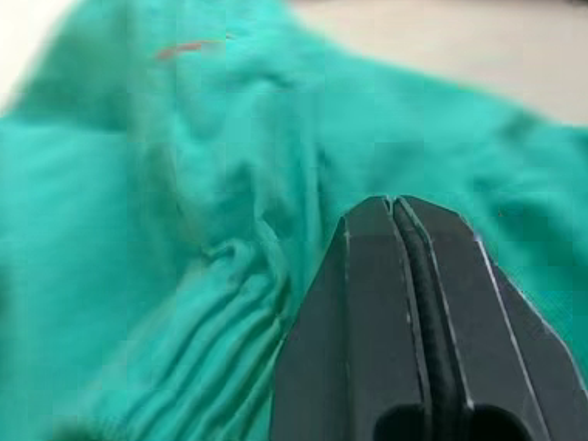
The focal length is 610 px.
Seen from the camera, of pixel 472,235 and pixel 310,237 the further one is pixel 310,237.
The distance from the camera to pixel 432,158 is 12.0 cm.
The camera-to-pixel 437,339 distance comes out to 6.4 cm.
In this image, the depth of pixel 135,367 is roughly 7.5 cm.
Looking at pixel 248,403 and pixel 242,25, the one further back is pixel 242,25.
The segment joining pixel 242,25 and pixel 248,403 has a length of 9.4 cm.
